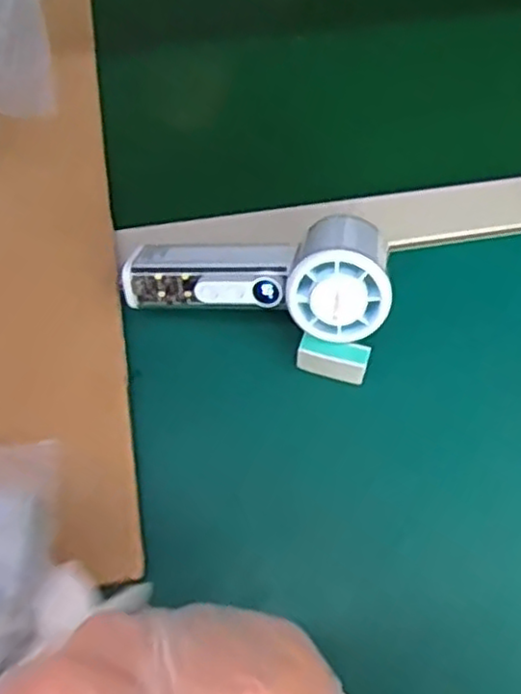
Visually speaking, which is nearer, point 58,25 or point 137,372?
point 137,372

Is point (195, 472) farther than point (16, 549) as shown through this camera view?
Yes

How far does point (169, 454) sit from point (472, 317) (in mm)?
204

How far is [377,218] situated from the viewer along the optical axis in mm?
472

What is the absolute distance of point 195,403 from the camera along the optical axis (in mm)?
414

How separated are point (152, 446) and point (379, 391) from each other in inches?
5.34

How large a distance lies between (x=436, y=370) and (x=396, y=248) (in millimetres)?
83

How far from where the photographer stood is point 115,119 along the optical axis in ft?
1.685

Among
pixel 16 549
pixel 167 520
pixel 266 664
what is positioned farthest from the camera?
pixel 167 520

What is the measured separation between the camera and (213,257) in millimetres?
423

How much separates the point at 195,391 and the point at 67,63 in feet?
0.879

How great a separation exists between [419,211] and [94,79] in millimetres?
257

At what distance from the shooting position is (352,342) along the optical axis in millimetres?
401

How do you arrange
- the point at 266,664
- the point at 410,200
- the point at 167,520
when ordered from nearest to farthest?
the point at 266,664 < the point at 167,520 < the point at 410,200

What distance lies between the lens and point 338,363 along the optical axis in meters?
0.410

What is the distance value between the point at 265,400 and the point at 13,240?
194 millimetres

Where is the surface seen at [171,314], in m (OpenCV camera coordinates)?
(-0.052, -0.020, 0.426)

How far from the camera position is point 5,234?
45.8 cm

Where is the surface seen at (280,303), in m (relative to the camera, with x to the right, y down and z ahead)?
(0.012, -0.025, 0.404)

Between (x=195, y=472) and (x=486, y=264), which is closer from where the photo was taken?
(x=195, y=472)

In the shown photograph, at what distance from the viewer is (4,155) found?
47.2cm

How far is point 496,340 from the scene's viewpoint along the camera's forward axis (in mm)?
432

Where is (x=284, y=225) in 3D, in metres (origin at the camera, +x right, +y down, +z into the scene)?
(0.017, -0.082, 0.473)
